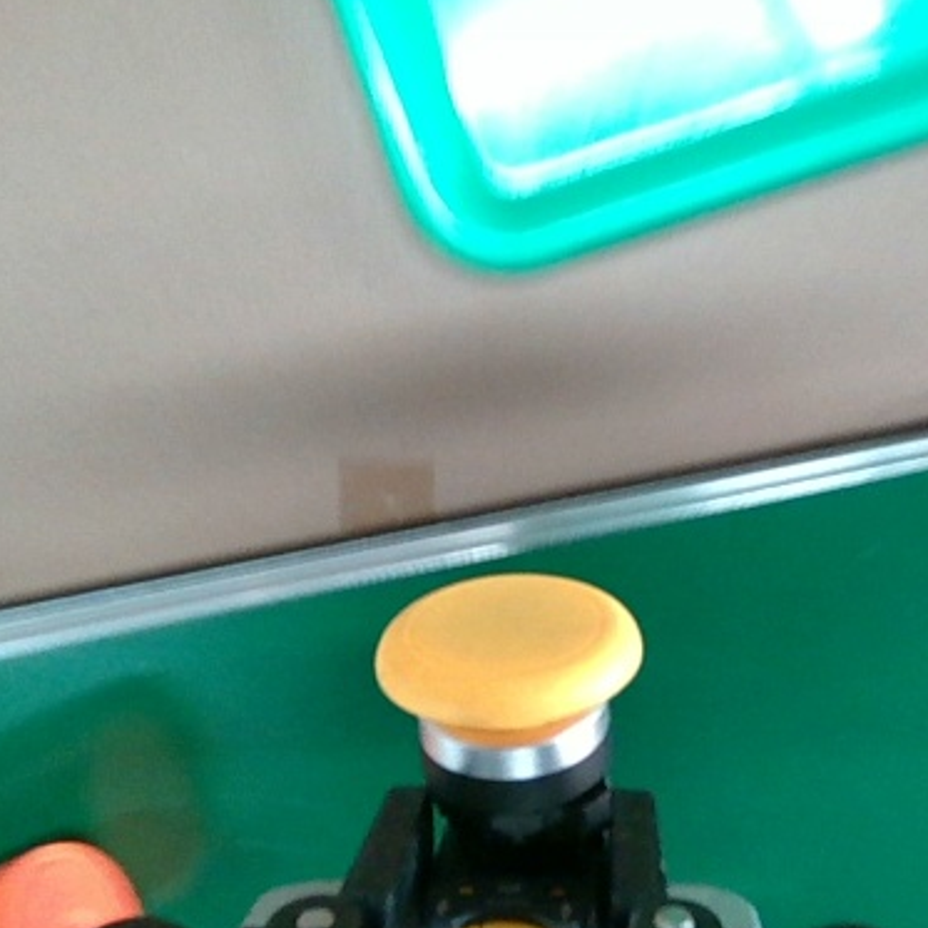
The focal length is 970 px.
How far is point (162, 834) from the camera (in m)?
0.252
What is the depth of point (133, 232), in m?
0.275
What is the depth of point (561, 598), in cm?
16.1
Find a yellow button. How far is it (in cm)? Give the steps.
Position in the image: (518, 653)
Edge pixels: (376, 659), (640, 659)
Apparent size = 640 - 376 = 264 px
True size: about 4.0 cm
Depth = focal length * true size / apparent size = 970 * 4.0 / 264 = 14.7 cm
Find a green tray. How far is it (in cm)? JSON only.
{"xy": [595, 73], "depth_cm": 26.6}
